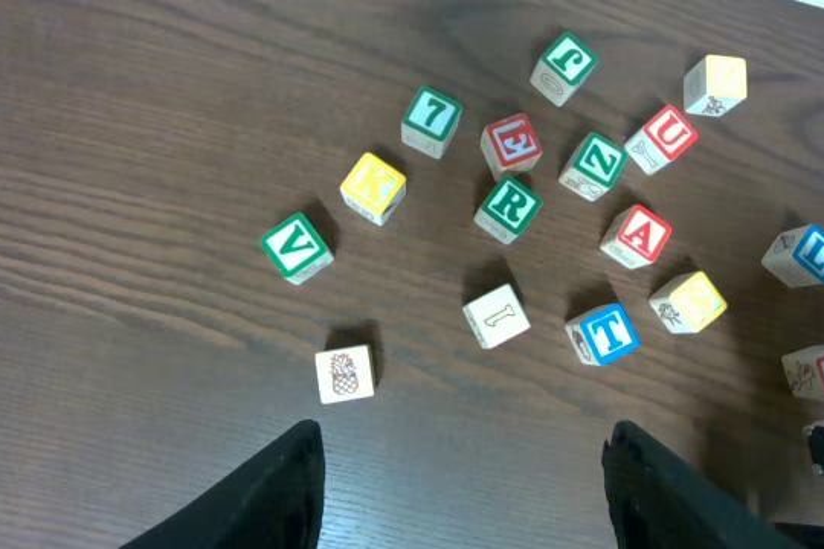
In the photo, the pineapple-picture cube at (344, 365) is found to the left of the gripper.
The sideways correction needed to align the end effector with the yellow cube at (374, 185) is 2.1 inches to the left.
The yellow cube at (374, 185) sits 12.0 inches from the camera.
Moving straight along its axis, the tool tip reaches the level of the fish-picture cube at (293, 244) after 7.9 inches.
Projected onto the approach axis, the distance from the fingertips to the pineapple-picture cube at (344, 365) comes to 6.4 inches.
